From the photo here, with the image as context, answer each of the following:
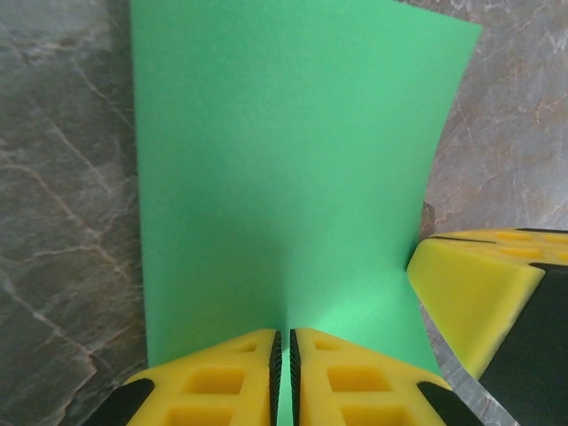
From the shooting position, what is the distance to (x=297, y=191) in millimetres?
85

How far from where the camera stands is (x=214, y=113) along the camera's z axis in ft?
0.223

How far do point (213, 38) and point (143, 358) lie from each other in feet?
0.217

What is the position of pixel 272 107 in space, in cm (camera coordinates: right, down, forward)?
(-0.1, -2.3, 7.5)

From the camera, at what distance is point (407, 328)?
0.426 feet

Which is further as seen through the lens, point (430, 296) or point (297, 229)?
point (430, 296)

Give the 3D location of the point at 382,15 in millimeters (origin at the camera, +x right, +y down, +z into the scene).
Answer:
(26, -49, 86)

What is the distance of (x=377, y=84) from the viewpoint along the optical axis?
9.1 centimetres

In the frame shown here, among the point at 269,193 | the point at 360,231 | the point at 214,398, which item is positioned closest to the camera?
the point at 214,398

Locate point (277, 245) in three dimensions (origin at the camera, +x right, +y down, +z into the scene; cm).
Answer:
(-0.1, 0.8, 8.5)

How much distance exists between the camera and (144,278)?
0.069 m

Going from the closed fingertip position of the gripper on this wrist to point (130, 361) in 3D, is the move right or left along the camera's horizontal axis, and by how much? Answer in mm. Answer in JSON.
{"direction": "left", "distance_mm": 32}

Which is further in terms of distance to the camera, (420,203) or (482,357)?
(420,203)

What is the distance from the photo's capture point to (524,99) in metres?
0.142

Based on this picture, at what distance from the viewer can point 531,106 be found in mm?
146

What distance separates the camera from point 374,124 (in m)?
0.094

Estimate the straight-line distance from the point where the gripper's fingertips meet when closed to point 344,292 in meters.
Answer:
0.024

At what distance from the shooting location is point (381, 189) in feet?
0.335

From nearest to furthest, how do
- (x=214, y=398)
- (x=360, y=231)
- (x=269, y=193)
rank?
(x=214, y=398) < (x=269, y=193) < (x=360, y=231)

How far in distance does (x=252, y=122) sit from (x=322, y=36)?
0.084 ft

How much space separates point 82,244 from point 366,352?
60 mm

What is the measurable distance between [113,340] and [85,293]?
0.039 feet

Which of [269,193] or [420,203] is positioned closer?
[269,193]

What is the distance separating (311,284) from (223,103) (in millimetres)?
53

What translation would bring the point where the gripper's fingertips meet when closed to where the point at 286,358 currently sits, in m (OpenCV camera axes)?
(0.001, 0.006, 0.004)

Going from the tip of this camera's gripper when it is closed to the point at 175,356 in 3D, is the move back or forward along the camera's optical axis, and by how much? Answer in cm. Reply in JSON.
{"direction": "back", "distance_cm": 1.7}

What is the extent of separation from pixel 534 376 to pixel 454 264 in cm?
3.3
